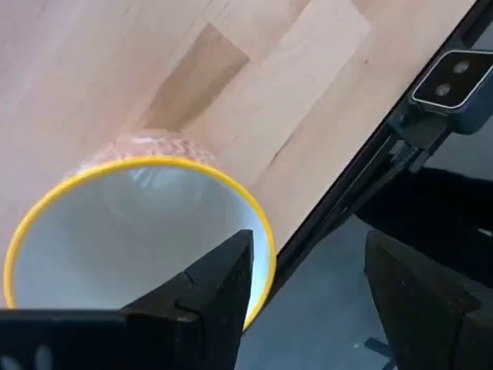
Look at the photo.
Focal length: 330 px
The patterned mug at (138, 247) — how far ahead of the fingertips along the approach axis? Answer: ~8.9 centimetres
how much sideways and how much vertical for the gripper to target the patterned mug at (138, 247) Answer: left: 10.3 centimetres and down: 5.2 centimetres
